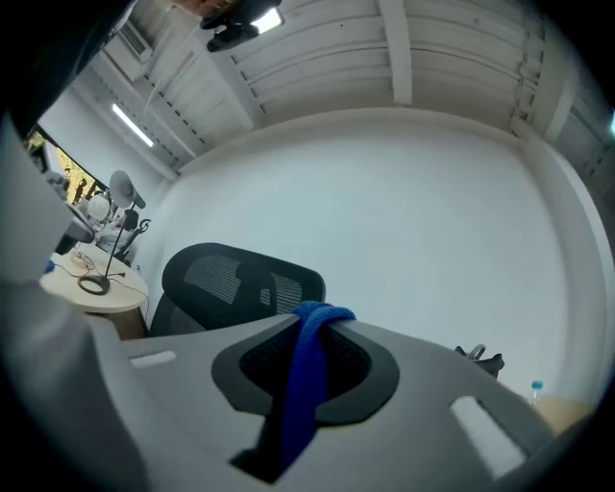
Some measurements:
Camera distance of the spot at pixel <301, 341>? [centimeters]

8.7 centimeters or so.

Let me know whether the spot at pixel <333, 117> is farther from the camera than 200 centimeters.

no

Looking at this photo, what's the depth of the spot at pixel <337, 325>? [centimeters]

Its depth is about 8.3 centimeters.

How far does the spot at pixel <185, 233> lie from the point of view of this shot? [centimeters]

Its depth is about 126.0 centimeters.

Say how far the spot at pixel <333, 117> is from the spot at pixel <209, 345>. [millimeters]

About 1667 millimeters.

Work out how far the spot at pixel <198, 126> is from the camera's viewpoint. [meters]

Roughly 1.767 meters.

